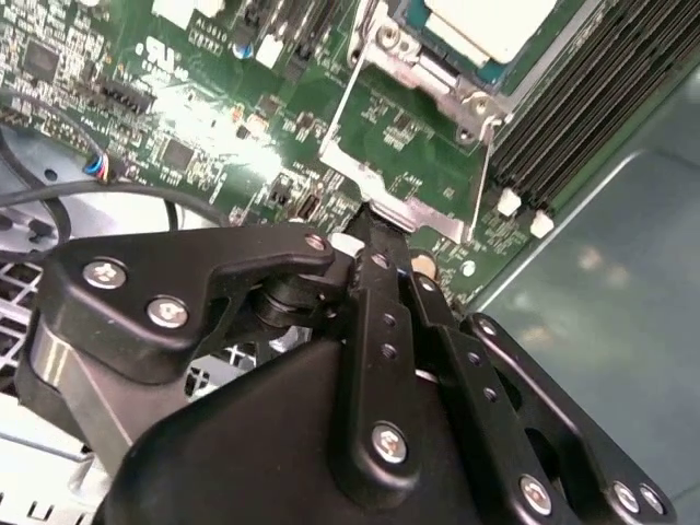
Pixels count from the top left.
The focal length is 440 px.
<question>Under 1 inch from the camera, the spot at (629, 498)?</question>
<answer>no</answer>
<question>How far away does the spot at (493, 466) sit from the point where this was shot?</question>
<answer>roughly 2.7 inches</answer>
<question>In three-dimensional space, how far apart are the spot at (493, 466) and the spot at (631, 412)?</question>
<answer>roughly 3.9 inches</answer>
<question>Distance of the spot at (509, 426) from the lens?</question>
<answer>roughly 3.1 inches</answer>
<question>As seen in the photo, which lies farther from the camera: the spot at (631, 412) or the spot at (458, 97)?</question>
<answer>the spot at (458, 97)</answer>
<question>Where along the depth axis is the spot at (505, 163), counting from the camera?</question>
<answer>roughly 7.5 inches</answer>
